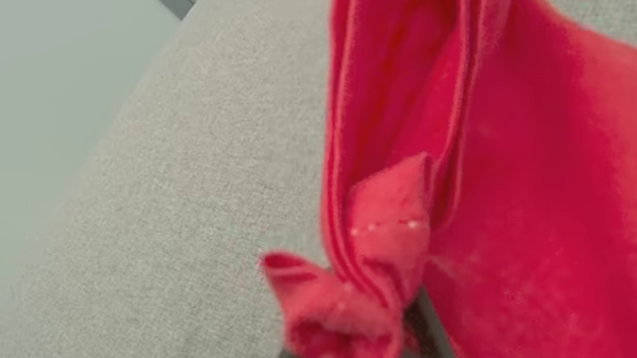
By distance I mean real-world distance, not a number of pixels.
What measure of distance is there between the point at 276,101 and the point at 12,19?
2.862ft

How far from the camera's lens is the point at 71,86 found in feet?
3.538

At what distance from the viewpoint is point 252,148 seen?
0.344 meters

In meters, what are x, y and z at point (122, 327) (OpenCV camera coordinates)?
(-0.107, 0.081, 0.328)

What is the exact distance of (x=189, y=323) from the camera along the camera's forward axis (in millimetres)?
293

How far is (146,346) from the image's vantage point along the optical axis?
0.305m

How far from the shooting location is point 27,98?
3.484 feet

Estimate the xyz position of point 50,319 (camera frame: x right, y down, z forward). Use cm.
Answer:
(-16.8, 8.9, 38.0)

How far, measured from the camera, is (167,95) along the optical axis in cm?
46.1

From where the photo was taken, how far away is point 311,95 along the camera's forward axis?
33.6 centimetres

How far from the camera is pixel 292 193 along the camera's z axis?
0.299 m

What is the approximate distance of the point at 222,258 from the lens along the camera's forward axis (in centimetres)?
30.3

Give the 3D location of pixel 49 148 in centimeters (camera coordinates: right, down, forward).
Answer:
(-43.8, -4.8, 101.0)
